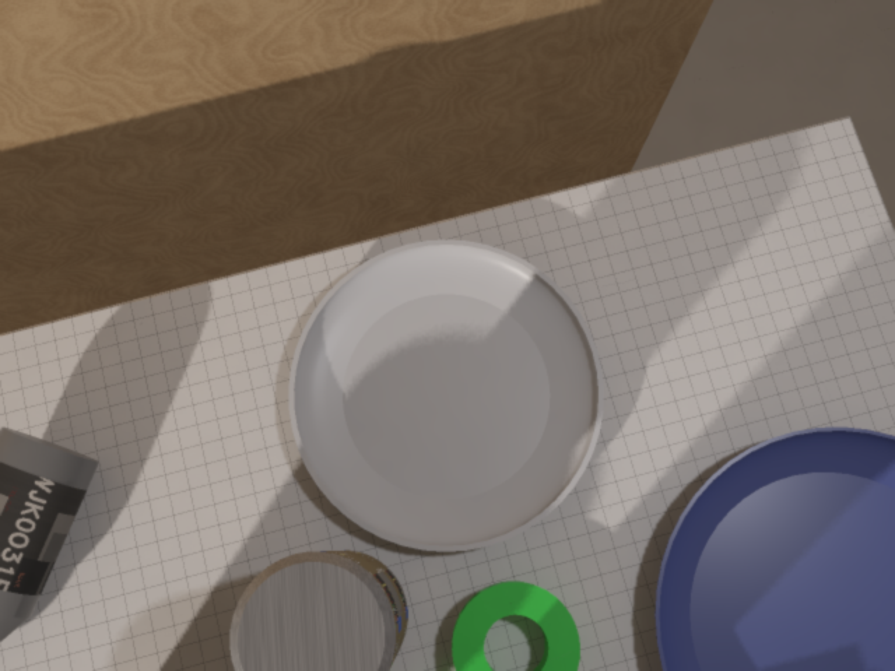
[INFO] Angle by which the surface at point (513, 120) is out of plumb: 0°
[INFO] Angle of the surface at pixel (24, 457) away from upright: 88°
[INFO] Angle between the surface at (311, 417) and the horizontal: 27°
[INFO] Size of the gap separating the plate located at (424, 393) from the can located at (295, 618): 11 mm
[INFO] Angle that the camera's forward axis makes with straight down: 12°
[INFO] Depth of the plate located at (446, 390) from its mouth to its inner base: 14 mm
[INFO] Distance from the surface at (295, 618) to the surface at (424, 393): 168 mm
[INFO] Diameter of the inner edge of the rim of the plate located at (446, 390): 160 mm
